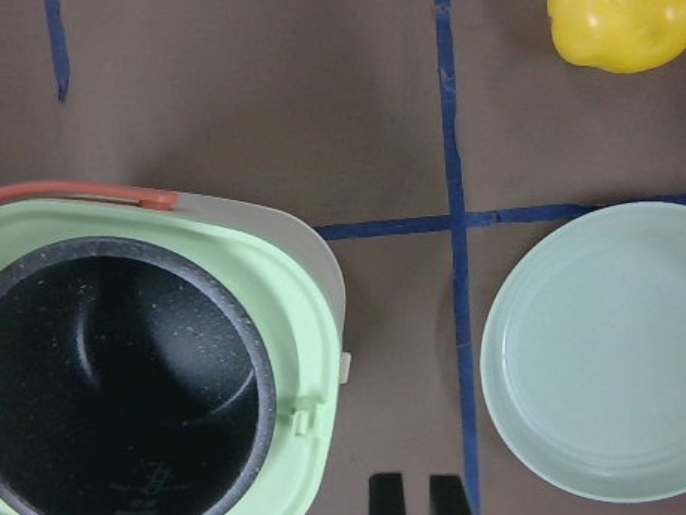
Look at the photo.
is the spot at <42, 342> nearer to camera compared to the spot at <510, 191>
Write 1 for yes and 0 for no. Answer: 1
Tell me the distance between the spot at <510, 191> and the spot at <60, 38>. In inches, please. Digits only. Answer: 12.0
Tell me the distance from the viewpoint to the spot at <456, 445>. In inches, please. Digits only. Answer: 18.8
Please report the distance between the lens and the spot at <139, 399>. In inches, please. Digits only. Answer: 16.7
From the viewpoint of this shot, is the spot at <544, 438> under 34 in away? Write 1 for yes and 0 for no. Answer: 1
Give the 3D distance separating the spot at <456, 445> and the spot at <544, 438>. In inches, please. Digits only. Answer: 2.4
